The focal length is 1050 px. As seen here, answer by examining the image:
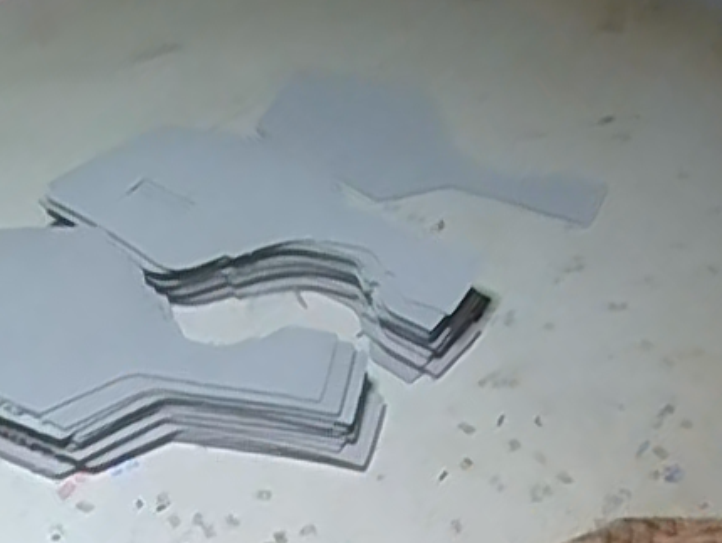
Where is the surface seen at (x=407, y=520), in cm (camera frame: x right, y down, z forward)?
(1.9, 10.1, 42.6)

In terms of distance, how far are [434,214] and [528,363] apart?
0.375ft

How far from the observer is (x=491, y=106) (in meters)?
0.635

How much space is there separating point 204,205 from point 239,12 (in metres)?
0.244

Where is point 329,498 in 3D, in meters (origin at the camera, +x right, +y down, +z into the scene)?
(-0.013, 0.093, 0.432)

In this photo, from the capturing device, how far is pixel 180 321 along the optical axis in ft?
1.656

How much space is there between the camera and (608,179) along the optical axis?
59.0 centimetres

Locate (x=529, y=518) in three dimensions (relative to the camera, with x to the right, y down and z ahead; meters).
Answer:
(0.069, 0.101, 0.427)

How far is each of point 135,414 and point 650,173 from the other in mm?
316

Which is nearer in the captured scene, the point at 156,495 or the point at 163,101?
the point at 156,495

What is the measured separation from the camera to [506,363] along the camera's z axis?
48.2 centimetres

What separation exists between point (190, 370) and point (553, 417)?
6.25 inches

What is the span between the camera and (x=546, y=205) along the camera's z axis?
56.9cm

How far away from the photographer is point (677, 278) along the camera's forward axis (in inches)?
20.77

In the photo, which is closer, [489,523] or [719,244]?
[489,523]

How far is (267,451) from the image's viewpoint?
17.78 inches

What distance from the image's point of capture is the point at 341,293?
1.669 ft

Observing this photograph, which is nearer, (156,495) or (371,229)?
(156,495)

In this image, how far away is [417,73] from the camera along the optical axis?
65.4 cm

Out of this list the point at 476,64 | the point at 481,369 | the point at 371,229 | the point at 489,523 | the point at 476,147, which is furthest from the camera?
the point at 476,64

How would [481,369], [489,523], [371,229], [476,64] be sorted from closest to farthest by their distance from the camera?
[489,523]
[481,369]
[371,229]
[476,64]

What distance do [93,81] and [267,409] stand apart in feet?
0.956

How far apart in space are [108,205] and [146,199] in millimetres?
19
